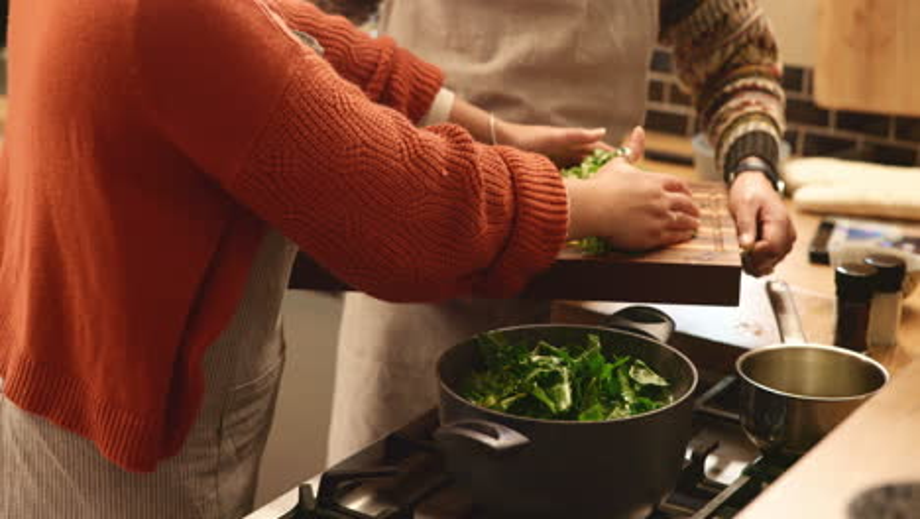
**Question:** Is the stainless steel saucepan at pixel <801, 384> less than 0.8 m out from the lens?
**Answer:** No.

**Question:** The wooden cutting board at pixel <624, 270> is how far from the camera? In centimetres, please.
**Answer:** ~189.2 cm.

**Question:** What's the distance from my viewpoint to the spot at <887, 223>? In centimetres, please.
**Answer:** ~279.4 cm.

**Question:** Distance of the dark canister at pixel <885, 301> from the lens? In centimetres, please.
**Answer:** ~212.1 cm.

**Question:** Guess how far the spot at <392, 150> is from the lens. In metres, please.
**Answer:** ~1.701 m.

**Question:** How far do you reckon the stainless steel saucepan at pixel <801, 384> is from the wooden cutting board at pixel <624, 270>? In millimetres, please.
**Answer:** ~207 mm.

